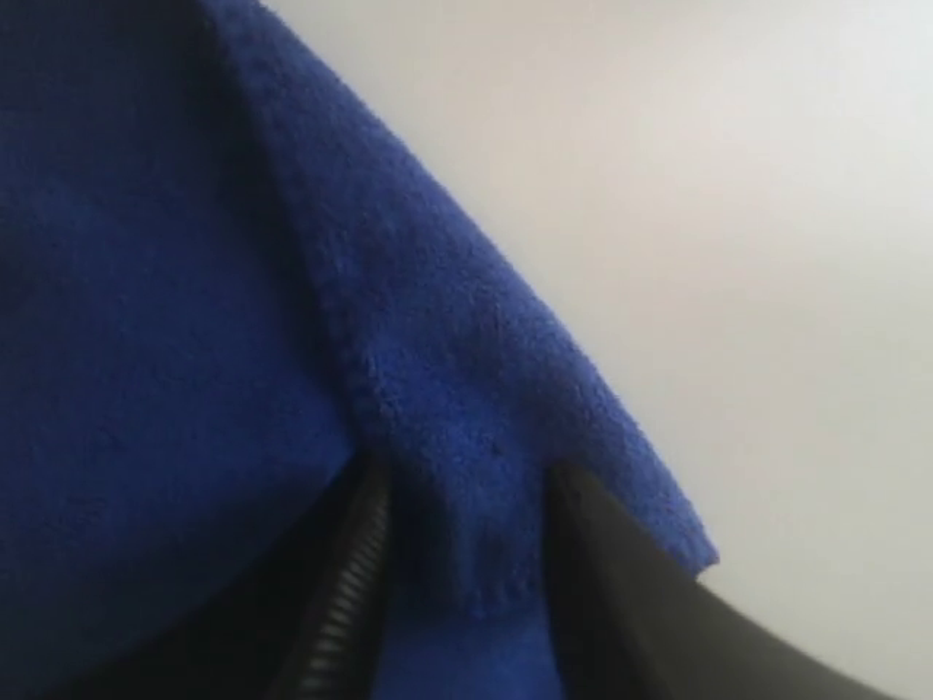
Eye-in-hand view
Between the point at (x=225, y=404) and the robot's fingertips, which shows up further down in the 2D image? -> the robot's fingertips
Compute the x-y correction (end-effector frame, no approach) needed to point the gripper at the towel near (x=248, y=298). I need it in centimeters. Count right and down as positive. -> [-3.4, -3.5]
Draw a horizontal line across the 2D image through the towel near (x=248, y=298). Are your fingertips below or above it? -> below
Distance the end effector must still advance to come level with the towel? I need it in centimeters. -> 0.8
